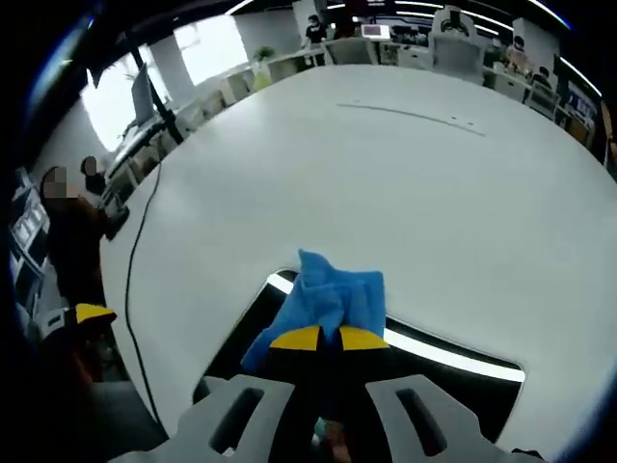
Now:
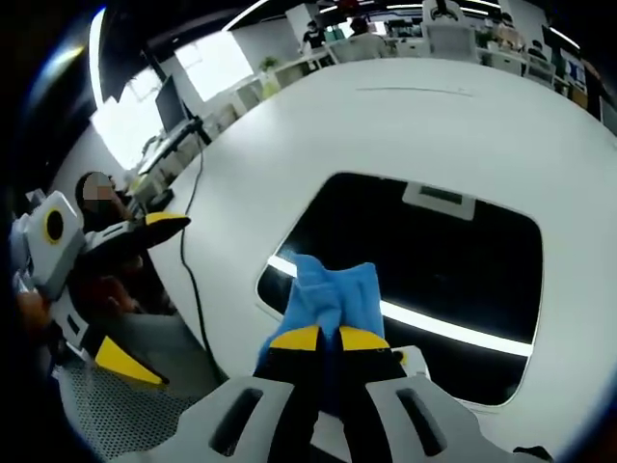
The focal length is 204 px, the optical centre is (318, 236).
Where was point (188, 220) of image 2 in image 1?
[116, 308]
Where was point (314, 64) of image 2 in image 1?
[311, 60]
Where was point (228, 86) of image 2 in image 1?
[220, 72]
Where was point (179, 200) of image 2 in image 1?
[131, 224]
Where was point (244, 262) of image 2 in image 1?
[178, 356]
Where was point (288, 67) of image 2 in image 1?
[283, 59]
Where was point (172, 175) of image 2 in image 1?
[151, 159]
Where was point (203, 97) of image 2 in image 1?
[194, 81]
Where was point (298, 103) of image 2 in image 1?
[271, 113]
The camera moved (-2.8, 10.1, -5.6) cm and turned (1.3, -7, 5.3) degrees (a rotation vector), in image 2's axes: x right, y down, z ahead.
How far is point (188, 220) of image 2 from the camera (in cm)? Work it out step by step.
In image 1: (116, 308)
Lens distortion: too large to triangulate
Estimated depth: about 18.0 cm
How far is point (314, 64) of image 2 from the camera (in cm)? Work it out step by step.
In image 1: (311, 60)
Lens distortion: too large to triangulate
Estimated depth: about 299.6 cm
